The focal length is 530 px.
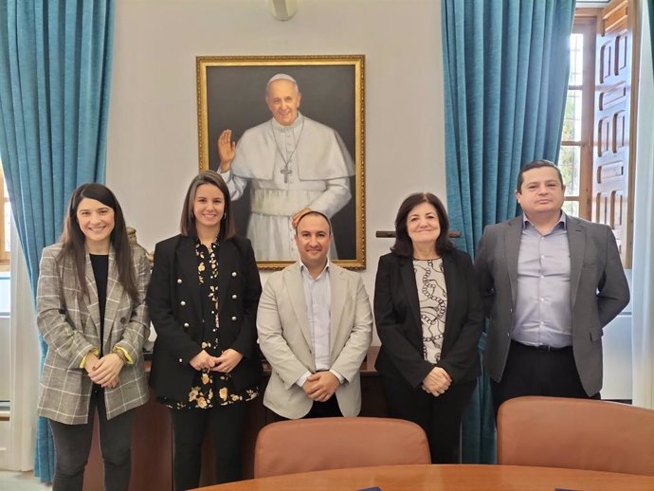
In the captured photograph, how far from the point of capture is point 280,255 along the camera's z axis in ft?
9.57

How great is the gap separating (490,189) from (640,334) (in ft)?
3.68

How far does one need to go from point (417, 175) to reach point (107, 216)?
167 cm

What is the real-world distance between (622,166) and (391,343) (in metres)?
1.97

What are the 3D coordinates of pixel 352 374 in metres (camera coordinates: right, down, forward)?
(0.10, 0.49, 2.00)

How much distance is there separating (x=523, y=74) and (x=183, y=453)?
95.3 inches

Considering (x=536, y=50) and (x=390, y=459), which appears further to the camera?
(x=536, y=50)

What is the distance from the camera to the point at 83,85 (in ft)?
9.09

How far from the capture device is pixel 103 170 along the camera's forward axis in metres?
2.84

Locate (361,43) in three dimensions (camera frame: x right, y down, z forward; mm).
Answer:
(189, -1103, 2883)

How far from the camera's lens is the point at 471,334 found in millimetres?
1996

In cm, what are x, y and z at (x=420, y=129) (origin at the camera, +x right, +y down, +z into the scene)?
(52, -64, 293)

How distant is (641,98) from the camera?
282cm

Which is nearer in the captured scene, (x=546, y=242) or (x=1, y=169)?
(x=546, y=242)

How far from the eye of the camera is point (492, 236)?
220 cm

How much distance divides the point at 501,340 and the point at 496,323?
72mm

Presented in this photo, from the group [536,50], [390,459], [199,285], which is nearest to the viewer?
[390,459]

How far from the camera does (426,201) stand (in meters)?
2.04

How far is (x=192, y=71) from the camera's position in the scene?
2.90 m

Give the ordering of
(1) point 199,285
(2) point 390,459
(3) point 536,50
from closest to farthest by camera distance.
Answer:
(2) point 390,459, (1) point 199,285, (3) point 536,50

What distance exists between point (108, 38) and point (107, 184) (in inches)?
30.4

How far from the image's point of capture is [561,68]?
2.77 m

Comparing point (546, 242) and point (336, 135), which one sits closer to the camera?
point (546, 242)
